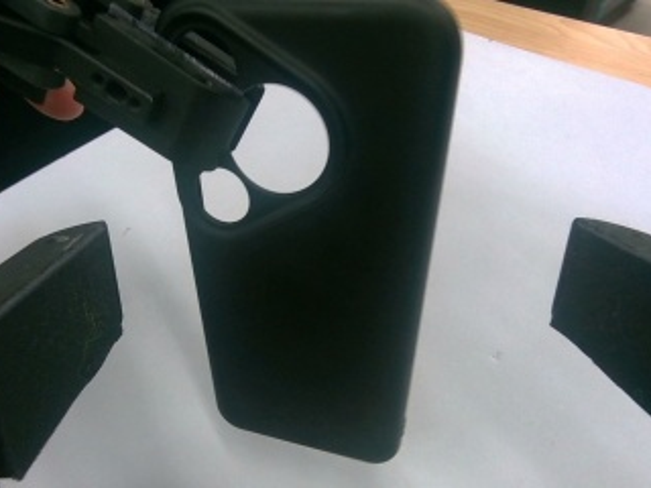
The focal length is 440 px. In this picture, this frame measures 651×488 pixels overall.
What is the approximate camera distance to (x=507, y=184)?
305mm

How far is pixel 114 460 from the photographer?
0.749 feet

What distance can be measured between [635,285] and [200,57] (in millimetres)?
112

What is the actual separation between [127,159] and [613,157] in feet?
1.28

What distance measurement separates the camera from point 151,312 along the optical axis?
28.6 centimetres

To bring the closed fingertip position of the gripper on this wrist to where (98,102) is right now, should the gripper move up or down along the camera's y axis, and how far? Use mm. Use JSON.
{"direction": "up", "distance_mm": 42}

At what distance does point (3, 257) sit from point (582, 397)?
1.341 feet

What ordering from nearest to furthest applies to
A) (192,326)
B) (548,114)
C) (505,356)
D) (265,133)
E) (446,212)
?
(505,356) → (192,326) → (446,212) → (548,114) → (265,133)

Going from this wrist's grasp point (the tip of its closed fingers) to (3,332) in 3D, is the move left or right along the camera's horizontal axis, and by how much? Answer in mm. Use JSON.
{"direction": "left", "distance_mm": 45}

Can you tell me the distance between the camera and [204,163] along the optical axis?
11.9cm

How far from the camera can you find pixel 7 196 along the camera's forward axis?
398 millimetres

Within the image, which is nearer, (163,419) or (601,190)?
(163,419)

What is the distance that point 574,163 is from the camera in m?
0.31

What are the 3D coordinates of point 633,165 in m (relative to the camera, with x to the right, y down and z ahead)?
(0.201, -0.051, 0.296)

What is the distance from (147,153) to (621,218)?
1.220ft

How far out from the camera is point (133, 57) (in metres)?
0.10

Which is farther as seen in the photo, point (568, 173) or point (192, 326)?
point (568, 173)

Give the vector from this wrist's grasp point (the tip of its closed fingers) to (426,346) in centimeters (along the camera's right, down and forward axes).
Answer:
(5.1, 4.9, 12.8)

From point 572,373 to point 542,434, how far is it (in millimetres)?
35

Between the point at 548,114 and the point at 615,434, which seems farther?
the point at 548,114

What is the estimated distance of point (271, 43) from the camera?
0.12 metres

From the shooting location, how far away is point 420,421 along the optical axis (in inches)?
8.54

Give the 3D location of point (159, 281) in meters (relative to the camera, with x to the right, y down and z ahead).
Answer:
(-0.115, 0.026, 0.301)

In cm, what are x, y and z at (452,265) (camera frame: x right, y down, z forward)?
(7.6, 1.3, 27.1)

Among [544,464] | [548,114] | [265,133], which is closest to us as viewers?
[544,464]

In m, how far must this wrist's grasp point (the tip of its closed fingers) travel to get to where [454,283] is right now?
0.17

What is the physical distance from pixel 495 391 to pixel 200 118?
0.622ft
